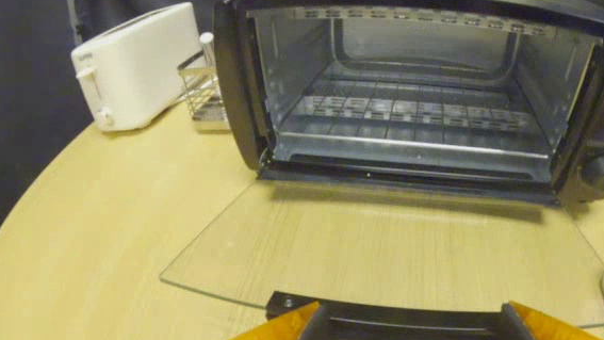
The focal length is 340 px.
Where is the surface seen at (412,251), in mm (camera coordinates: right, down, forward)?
(84, 73, 251)

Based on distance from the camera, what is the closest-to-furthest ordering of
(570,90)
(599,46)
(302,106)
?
1. (599,46)
2. (570,90)
3. (302,106)

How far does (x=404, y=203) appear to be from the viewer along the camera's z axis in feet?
0.980

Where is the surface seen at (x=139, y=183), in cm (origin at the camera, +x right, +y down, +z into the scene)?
(-20.4, 1.7, 38.3)

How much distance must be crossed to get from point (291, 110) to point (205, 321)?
0.230 metres

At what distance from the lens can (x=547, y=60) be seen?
25.9cm

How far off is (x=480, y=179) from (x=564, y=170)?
0.075 meters

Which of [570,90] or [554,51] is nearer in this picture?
[570,90]

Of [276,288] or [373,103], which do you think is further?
[373,103]

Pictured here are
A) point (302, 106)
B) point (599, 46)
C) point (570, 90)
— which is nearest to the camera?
point (599, 46)

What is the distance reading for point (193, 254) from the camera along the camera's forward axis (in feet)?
0.930

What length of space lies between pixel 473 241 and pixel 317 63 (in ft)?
0.947

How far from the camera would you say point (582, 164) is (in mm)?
209

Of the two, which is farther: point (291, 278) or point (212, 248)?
point (212, 248)

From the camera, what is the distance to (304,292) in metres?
0.236

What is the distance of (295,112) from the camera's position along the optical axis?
1.123 feet

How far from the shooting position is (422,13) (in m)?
0.187

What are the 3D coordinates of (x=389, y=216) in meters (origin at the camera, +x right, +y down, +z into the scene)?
(0.074, 0.047, 0.287)

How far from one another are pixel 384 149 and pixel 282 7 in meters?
0.166

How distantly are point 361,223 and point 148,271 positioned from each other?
0.202 metres

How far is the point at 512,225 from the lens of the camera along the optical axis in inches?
9.90

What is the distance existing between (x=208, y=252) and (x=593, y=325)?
31.1cm

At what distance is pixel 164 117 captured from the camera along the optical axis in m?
0.504
